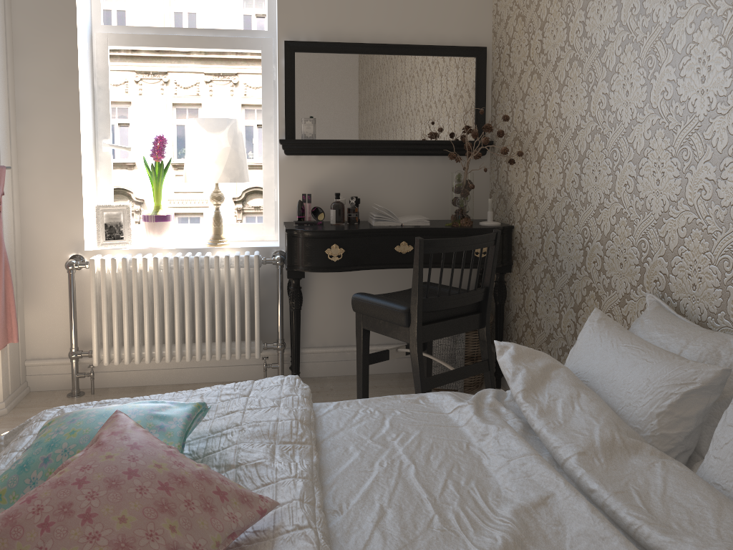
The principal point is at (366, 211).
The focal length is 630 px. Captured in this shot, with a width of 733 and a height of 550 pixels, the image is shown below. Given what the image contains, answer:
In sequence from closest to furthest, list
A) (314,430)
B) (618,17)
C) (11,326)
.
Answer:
(314,430) → (618,17) → (11,326)

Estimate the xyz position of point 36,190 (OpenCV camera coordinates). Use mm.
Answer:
(-1593, -103, 3053)

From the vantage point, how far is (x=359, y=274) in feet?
10.9

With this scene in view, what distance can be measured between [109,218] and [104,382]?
82 cm

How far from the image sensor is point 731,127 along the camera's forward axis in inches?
64.1

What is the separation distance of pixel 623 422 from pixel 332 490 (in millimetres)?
650

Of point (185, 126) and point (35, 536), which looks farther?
point (185, 126)

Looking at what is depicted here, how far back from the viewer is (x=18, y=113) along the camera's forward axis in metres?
3.01

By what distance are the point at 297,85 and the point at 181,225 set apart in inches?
38.9

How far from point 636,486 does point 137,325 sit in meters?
2.44

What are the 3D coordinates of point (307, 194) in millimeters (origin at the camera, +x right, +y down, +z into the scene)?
(-298, -85, 3184)

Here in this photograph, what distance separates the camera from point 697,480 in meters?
1.13

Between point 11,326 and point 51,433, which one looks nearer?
point 51,433

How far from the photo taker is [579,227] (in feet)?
7.96

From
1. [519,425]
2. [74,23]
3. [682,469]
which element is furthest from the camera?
[74,23]

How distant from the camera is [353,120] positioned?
10.7 feet

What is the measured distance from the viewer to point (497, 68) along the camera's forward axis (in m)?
3.28

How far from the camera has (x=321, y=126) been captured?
3.23m

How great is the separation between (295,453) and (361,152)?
82.7 inches

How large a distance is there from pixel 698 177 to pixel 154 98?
8.66ft

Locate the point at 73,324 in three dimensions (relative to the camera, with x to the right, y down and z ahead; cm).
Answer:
(-140, 54, 302)

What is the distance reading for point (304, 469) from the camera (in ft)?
4.01

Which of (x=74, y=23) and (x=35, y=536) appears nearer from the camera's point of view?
(x=35, y=536)
